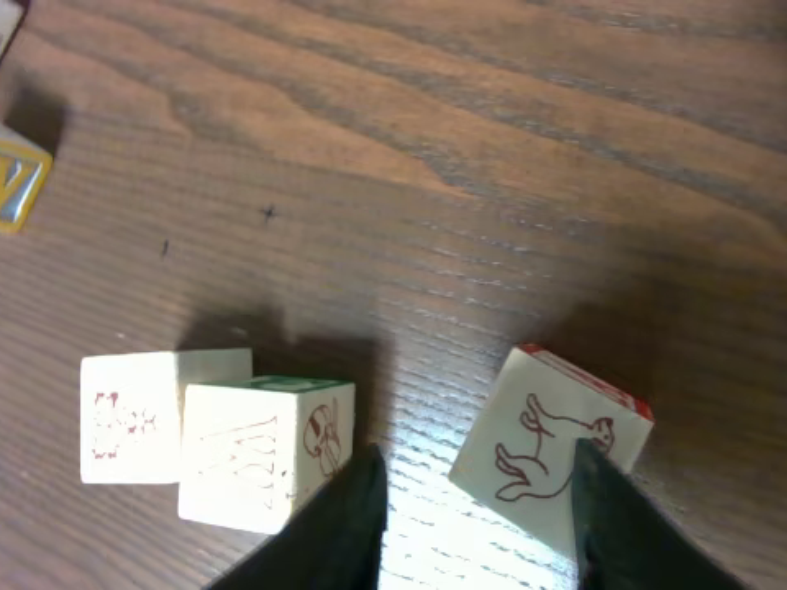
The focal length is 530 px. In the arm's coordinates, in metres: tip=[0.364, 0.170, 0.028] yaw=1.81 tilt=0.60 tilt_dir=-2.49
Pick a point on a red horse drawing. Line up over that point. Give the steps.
Red horse drawing: pixel (543, 443)
Where the gripper would land: (485, 472)
Error right in the image ≈ 0.012 m
Error up in the image ≈ 0.006 m
Image right, in the arm's axes = (cos(yaw), sin(yaw)) = (cos(1.81), sin(1.81)) = (-0.237, 0.972)
Image up, in the arm's axes = (-sin(yaw), cos(yaw)) = (-0.972, -0.237)
Move = error right × image right + error up × image up = 0.012 × (-0.237, 0.972) + 0.006 × (-0.972, -0.237) = (-0.009, 0.010) m
New position = tip + move = (0.364, 0.170) + (-0.009, 0.010) = (0.355, 0.180) m
Distance to move = √((-0.009)² + 0.010²) = 0.013 m
Lined up before moving (within 0.02 m)? 0.013 < 0.02, so yes
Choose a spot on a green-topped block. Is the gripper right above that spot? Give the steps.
Green-topped block: pixel (264, 451)
Where the gripper would land: (485, 472)
Error right in the image ≈ -0.049 m
Error up in the image ≈ 0.003 m
Image right, in the arm's axes = (cos(yaw), sin(yaw)) = (cos(1.81), sin(1.81)) = (-0.237, 0.972)
Image up, in the arm's axes = (-sin(yaw), cos(yaw)) = (-0.972, -0.237)
Move = error right × image right + error up × image up = -0.049 × (-0.237, 0.972) + 0.003 × (-0.972, -0.237) = (0.009, -0.048) m
New position = tip + move = (0.364, 0.170) + (0.009, -0.048) = (0.373, 0.122) m
Distance to move = √(0.009² + (-0.048)²) = 0.049 m
Lined up (within 0.02 m)? 0.049 ≥ 0.02, so no
